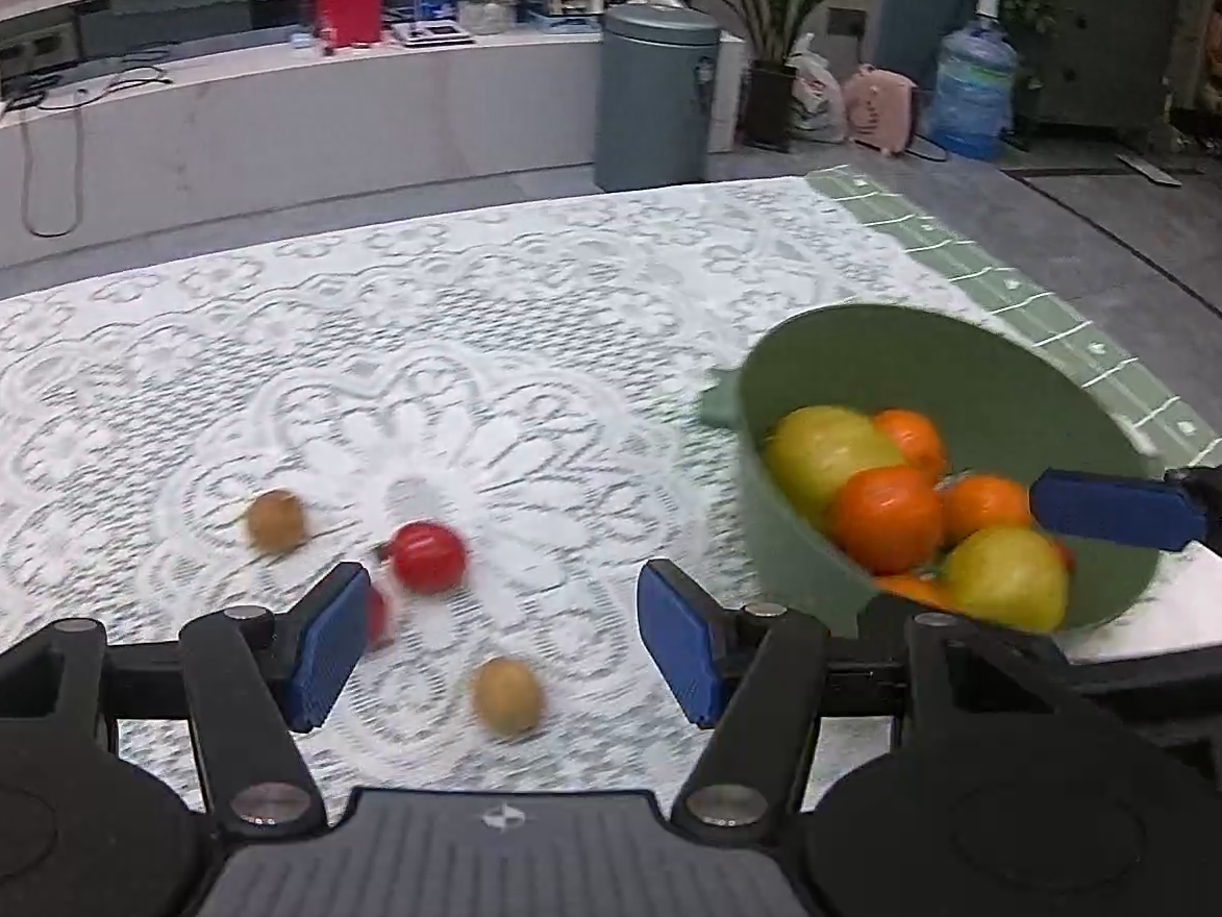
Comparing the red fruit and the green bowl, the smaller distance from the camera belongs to the red fruit.
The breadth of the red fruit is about 3.3 centimetres.
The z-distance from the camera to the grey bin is 148.5 centimetres.
